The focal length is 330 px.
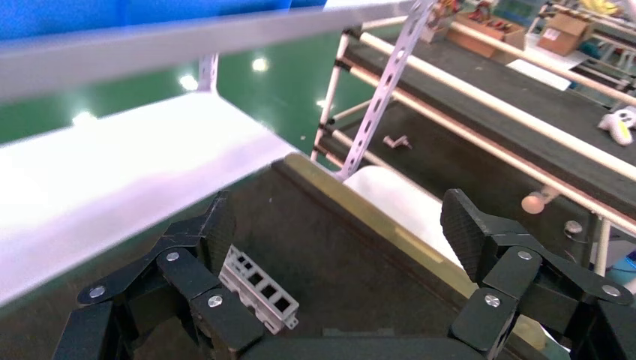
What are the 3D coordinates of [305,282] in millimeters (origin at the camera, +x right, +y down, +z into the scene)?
(-17, 131, 433)

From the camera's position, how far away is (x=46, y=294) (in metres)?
0.337

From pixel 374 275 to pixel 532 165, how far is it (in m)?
0.714

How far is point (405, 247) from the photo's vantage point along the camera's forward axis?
1.633ft

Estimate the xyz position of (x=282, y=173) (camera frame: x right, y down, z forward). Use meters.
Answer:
(-0.061, -0.017, 0.549)

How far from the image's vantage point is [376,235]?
0.503 metres

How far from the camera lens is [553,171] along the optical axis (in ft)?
2.919

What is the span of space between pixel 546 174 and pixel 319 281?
80.1 centimetres

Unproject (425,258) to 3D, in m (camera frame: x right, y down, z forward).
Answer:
(0.161, 0.112, 0.490)

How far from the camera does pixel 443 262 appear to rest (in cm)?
49.2

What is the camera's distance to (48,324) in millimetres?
324

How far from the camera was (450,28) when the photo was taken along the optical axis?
1.450 metres

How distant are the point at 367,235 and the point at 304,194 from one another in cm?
12.0

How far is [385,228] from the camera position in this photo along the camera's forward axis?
1.688ft

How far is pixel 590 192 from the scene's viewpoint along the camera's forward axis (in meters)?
0.855
